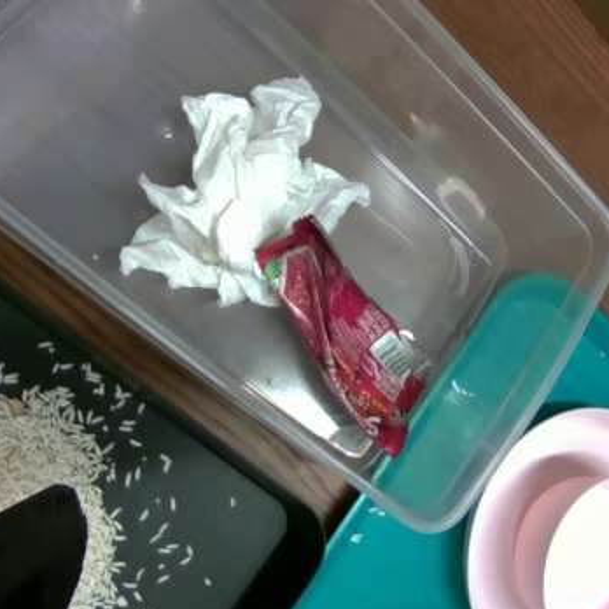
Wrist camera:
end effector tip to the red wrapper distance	21.2 cm
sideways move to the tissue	5.9 cm to the left
